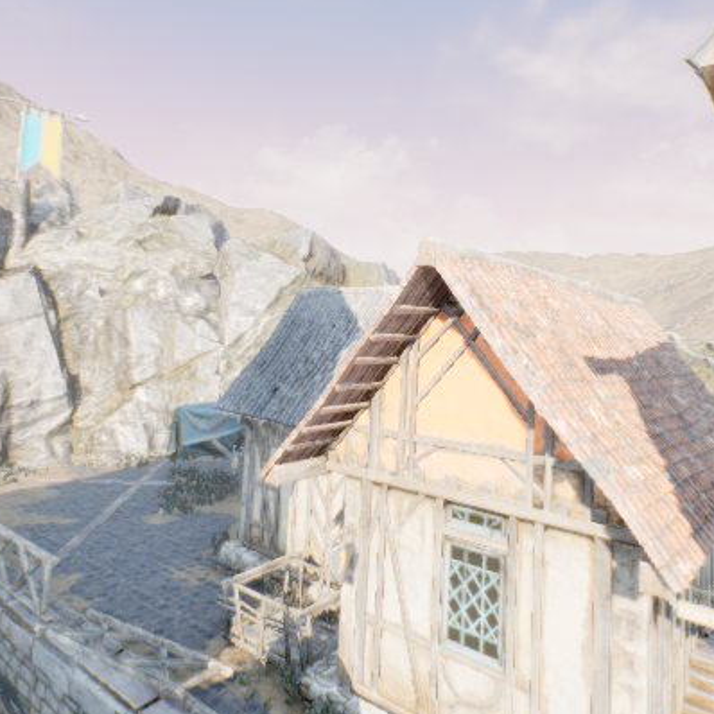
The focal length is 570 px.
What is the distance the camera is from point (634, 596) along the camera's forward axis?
6103 mm

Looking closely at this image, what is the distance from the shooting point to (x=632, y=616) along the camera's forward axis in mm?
6122

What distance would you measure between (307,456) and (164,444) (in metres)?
27.3

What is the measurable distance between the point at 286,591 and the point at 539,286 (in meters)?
7.46

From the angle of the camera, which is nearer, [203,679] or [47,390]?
[203,679]

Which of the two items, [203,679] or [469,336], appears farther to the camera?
[203,679]

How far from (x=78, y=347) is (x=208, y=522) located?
83.4ft

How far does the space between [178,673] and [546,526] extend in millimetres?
6293

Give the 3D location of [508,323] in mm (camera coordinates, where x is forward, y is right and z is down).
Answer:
(6259, 1673, -389)

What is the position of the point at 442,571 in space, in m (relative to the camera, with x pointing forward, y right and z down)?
(7.58, 1.09, 2.66)

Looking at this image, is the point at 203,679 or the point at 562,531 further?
the point at 203,679

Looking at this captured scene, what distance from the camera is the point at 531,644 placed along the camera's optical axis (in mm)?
6783

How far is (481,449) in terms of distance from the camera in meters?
6.93

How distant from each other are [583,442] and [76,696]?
8.47 m

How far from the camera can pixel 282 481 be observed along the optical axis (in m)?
7.91

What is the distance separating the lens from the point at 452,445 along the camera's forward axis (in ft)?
23.6

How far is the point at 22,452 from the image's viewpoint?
34.1 meters

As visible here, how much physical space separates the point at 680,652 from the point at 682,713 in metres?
0.73

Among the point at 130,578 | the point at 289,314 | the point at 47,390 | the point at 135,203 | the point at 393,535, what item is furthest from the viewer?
the point at 135,203

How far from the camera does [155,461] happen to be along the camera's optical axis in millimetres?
23178

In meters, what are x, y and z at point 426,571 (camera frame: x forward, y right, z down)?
(7.73, 0.90, 2.71)

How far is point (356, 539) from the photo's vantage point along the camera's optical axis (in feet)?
27.8

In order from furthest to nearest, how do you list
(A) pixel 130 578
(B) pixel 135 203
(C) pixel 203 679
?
(B) pixel 135 203 > (A) pixel 130 578 > (C) pixel 203 679
